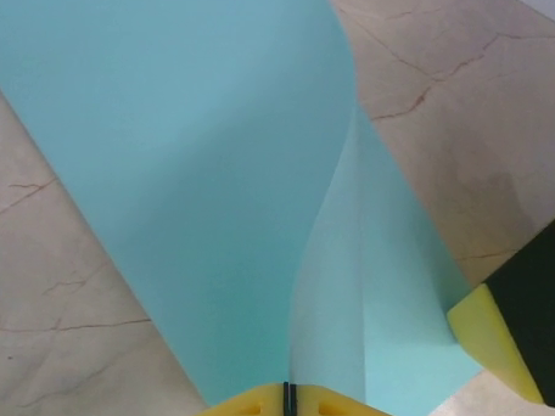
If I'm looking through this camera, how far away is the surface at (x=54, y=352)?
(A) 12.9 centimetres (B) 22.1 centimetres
A
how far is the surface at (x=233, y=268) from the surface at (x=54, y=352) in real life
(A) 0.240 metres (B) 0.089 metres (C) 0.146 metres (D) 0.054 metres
D
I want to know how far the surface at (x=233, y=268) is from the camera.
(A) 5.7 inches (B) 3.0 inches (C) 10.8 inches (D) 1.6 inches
A
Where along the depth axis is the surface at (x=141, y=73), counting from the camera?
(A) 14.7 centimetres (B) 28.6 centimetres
A
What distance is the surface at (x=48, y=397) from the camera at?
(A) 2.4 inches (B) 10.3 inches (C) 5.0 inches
C
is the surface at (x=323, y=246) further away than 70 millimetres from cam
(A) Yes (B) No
A
